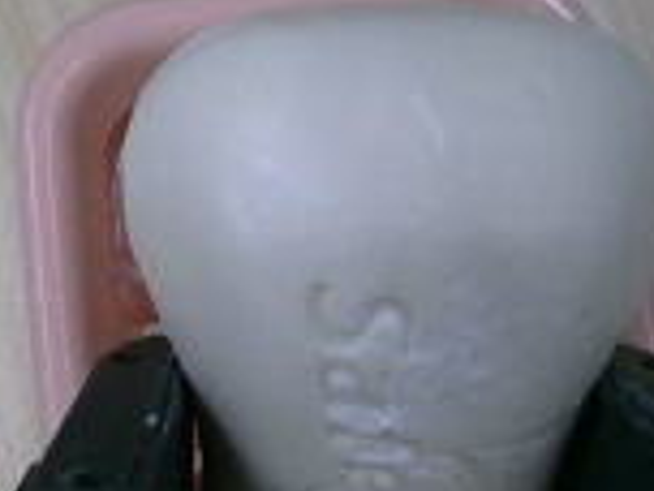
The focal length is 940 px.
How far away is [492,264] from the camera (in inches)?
3.00

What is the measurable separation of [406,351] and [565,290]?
0.56 inches

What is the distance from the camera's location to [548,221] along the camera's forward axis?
3.01 inches

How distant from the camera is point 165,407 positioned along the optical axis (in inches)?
3.24

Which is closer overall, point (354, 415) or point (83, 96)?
point (354, 415)

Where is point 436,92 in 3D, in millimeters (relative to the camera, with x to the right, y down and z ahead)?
(9, -12, 78)

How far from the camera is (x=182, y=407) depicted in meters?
0.09

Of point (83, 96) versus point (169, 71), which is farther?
point (83, 96)

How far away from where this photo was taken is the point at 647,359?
0.302 ft

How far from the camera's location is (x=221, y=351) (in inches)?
3.19

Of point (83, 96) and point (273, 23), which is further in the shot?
point (83, 96)

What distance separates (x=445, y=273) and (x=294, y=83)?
20mm

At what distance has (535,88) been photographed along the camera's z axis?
0.08 metres

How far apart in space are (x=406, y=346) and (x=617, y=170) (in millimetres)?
23

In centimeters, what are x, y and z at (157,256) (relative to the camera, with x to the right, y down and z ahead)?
(-1.5, 0.1, 8.4)

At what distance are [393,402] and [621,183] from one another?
0.03 meters

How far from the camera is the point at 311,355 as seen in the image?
0.257 ft

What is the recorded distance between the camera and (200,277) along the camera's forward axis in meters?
0.08

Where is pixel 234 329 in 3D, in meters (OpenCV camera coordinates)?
(-0.008, 0.007, 0.080)

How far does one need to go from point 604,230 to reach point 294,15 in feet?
0.11

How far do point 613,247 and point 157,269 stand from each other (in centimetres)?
3.9
